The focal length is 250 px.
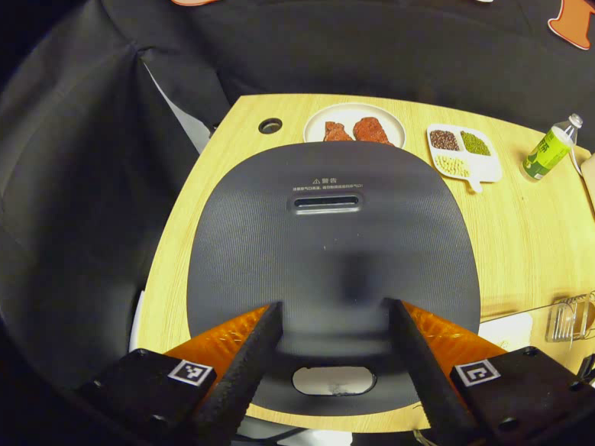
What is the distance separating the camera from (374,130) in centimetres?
47.2

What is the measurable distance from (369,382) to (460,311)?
83 millimetres

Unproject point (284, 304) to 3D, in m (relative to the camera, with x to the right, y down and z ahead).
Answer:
(-0.010, 0.063, 0.159)

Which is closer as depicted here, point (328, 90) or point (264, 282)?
point (264, 282)

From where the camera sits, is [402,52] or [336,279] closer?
[336,279]

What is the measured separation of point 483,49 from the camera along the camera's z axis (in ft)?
0.895

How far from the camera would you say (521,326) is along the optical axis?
8.26 inches

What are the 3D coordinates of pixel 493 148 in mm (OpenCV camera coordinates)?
(436, -189, 392)

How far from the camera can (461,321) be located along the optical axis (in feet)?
0.415

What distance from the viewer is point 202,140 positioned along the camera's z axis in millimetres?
1101

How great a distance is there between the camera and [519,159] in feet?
1.241

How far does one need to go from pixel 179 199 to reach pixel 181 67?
61.1cm

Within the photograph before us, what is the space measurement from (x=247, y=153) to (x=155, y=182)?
593 mm

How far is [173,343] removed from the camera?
36.7 centimetres

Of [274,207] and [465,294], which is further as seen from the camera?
[274,207]

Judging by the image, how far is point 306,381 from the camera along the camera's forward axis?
130mm

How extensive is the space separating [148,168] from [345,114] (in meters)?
0.779
